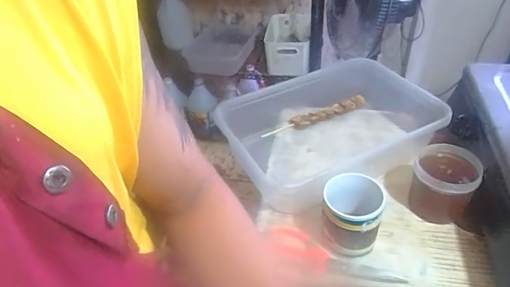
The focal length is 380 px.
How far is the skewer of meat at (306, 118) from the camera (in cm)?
77.5
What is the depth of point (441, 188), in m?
0.54
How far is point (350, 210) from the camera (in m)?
0.50
